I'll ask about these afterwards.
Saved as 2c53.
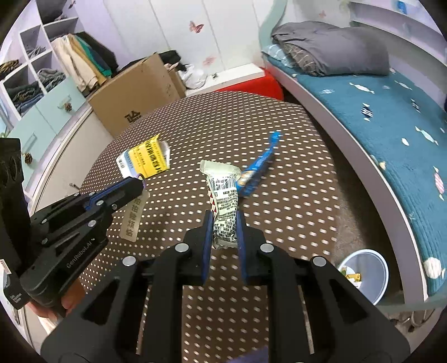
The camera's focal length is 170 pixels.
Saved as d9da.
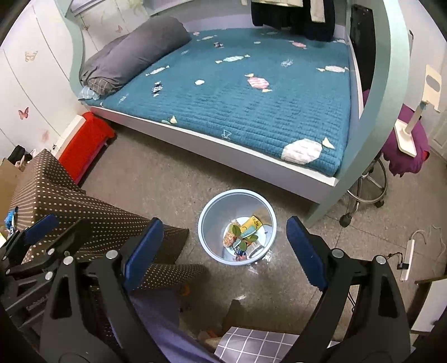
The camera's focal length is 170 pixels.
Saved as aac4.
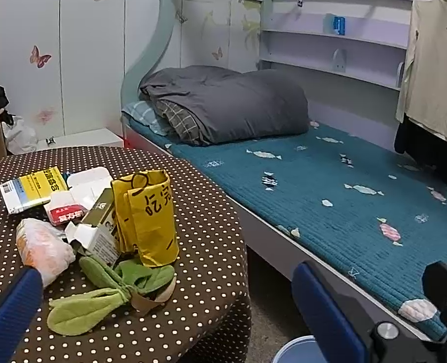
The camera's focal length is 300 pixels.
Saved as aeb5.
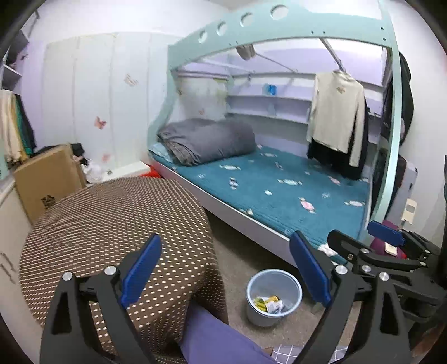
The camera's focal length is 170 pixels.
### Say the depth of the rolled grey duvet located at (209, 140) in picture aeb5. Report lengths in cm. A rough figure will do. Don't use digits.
One hundred forty-seven centimetres

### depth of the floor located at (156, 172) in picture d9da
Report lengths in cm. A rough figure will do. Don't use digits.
One hundred four centimetres

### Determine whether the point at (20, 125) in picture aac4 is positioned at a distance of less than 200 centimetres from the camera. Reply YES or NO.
YES

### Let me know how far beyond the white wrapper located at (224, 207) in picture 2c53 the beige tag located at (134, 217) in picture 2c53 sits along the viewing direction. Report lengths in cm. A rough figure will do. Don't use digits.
Three centimetres

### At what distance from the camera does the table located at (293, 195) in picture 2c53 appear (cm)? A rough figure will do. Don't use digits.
Nineteen centimetres

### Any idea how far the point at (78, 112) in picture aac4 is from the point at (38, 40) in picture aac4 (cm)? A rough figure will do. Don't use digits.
Fifty-two centimetres

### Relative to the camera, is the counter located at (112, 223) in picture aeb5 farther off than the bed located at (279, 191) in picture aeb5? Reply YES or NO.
NO

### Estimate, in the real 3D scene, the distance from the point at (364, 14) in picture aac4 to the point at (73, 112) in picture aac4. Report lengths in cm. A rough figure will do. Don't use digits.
One hundred ninety-six centimetres

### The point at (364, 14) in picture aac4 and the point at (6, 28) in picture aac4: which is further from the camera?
The point at (364, 14) in picture aac4

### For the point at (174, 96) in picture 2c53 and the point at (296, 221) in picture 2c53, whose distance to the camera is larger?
The point at (174, 96) in picture 2c53

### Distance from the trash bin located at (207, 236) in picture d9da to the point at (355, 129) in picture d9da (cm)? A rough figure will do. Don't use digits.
Fifty-six centimetres

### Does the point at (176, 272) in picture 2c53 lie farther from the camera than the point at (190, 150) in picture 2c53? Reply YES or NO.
NO

